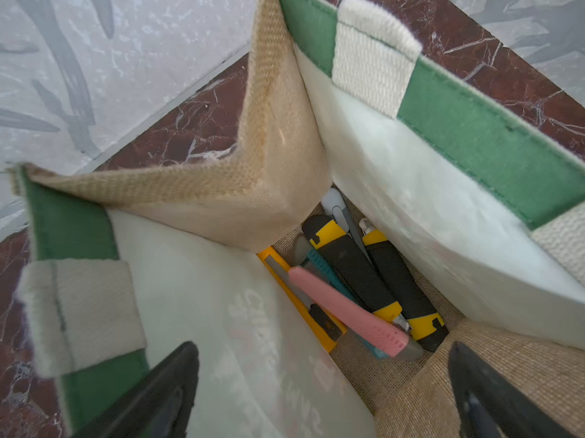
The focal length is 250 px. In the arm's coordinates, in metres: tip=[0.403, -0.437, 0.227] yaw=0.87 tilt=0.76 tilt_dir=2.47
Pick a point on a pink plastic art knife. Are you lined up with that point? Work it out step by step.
Pink plastic art knife: at (380, 333)
Where the gripper would land if it went straight down: (331, 315)
Offset right in the picture ≈ 0.051 m
Offset up in the picture ≈ -0.015 m
Picture right, in the arm's axes = (cos(yaw), sin(yaw)) = (cos(0.87), sin(0.87)) = (0.645, 0.764)
Picture up, in the arm's axes = (-sin(yaw), cos(yaw)) = (-0.764, 0.645)
Move = offset right * picture right + offset up * picture up = 0.051 * (0.645, 0.764) + (-0.015) * (-0.764, 0.645) = (0.044, 0.029) m
Target = tip + move = (0.403, -0.437) + (0.044, 0.029) = (0.447, -0.408) m
Length of the move = sqrt(0.044^2 + 0.029^2) = 0.053 m
Lined up (within 0.02 m)? 0.053 >= 0.02, so no
